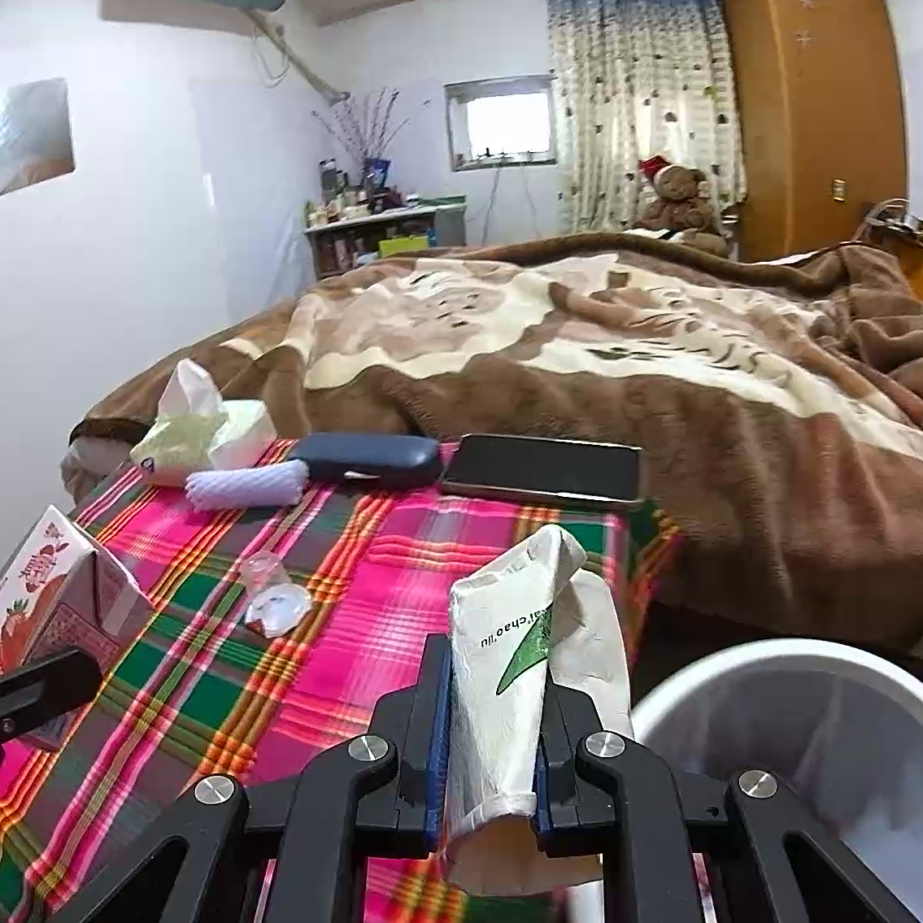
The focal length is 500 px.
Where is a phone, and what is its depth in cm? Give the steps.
Pixel: (545, 472)
Opposite edges: (447, 464), (641, 481)
Size in pixels = √((641 − 447)² + (481 − 464)²) = 195 px
True size ≈ 15.5 cm
Distance from the camera = focal length × true size ÷ size in pixels = 500 × 15.5 ÷ 195 = 39.7 cm
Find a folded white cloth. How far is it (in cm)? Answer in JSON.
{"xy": [248, 485], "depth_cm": 39.0}
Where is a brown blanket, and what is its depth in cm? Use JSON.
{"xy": [650, 371], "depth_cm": 61.6}
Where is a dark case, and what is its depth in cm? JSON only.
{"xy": [366, 460], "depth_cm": 39.9}
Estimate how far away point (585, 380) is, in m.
0.60
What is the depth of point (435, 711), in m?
0.09
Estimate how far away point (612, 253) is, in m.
1.29
